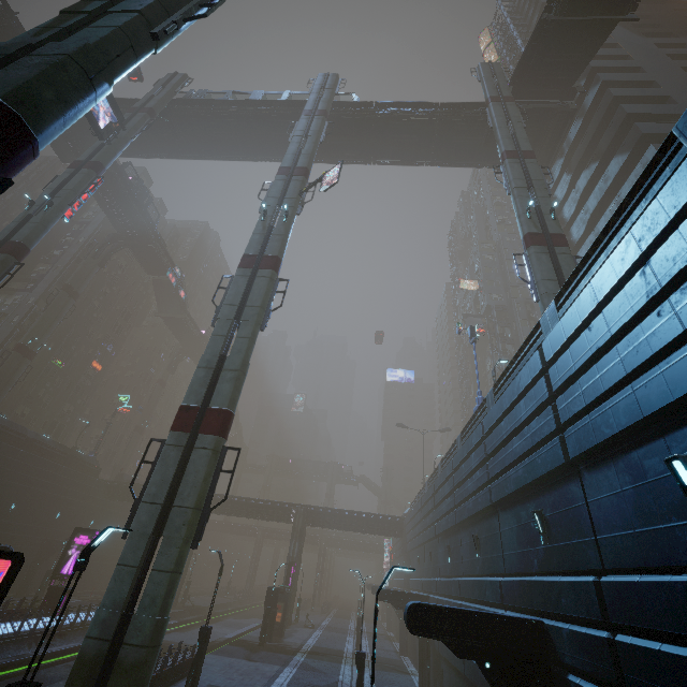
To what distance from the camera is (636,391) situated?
660cm

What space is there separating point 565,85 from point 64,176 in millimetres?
39775

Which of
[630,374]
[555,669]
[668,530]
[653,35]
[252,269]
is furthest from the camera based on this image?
[653,35]

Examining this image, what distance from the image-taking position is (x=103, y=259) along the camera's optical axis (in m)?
47.4

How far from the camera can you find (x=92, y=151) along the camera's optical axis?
25781mm

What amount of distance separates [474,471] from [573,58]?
3180cm

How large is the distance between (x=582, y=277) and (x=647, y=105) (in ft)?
89.2

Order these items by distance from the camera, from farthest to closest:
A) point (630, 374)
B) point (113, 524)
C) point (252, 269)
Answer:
point (113, 524) > point (252, 269) > point (630, 374)

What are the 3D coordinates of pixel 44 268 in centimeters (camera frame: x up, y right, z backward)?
(1040, -4167, -4788)

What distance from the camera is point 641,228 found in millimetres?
6793

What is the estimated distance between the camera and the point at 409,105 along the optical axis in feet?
105

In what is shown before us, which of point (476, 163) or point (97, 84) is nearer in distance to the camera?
point (97, 84)

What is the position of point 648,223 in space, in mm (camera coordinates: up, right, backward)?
(2303, 5876, -6609)

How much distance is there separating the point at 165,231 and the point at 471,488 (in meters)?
75.5

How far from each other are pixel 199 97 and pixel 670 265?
42308mm

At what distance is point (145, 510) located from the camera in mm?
11695

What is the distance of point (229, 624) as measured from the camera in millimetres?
42094

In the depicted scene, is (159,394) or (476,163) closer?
(476,163)

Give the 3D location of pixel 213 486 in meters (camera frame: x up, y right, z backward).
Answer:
(-5.15, -4.69, -12.34)

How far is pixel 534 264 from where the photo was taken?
1784 centimetres

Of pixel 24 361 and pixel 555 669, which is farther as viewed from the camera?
pixel 24 361

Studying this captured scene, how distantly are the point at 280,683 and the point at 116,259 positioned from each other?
6119 centimetres

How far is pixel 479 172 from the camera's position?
241ft
